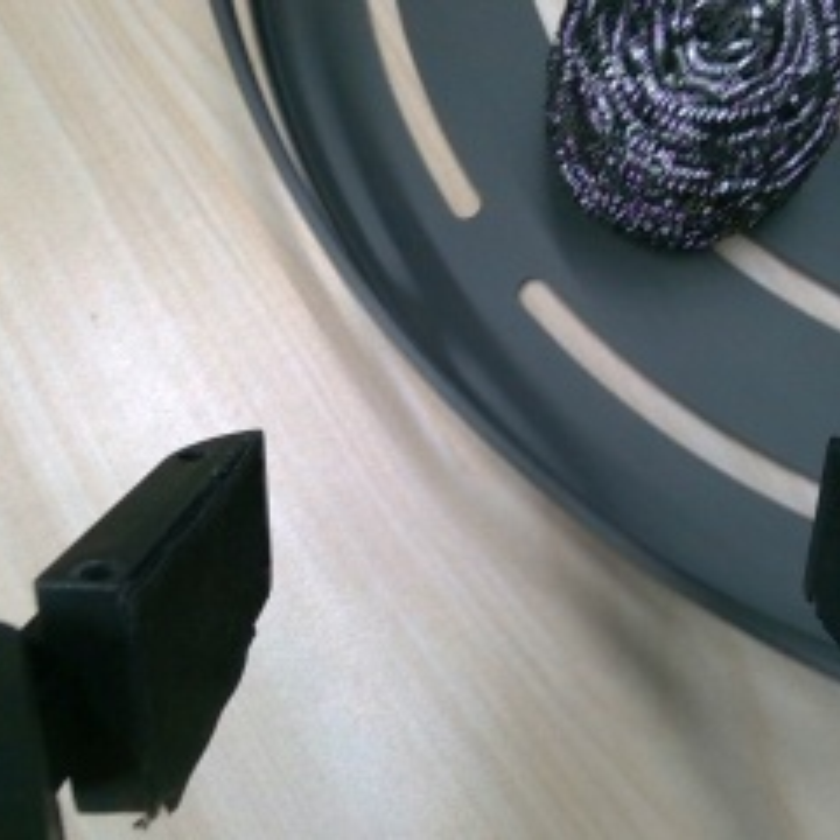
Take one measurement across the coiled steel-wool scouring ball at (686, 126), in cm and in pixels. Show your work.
Actual size ≈ 5.6 cm
Opposite edges: (547, 126), (834, 126)
Size in pixels = 834 - 547 = 287 px
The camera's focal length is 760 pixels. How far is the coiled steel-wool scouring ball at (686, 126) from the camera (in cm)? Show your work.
Depth = focal length * actual size / size in pixels = 760 * 5.6 / 287 = 14.8 cm
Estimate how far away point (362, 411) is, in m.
0.182
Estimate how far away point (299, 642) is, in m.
0.178
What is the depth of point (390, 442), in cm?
18.0
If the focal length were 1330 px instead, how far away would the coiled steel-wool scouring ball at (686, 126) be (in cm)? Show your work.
Depth = focal length * actual size / size in pixels = 1330 * 5.6 / 287 = 26.0 cm
